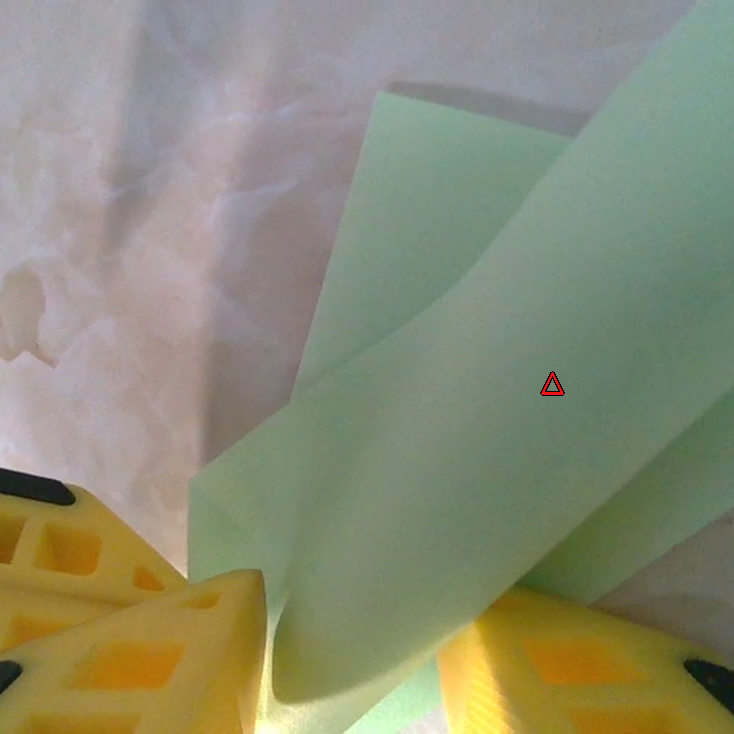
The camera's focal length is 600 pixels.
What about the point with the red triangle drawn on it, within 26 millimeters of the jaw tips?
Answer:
no
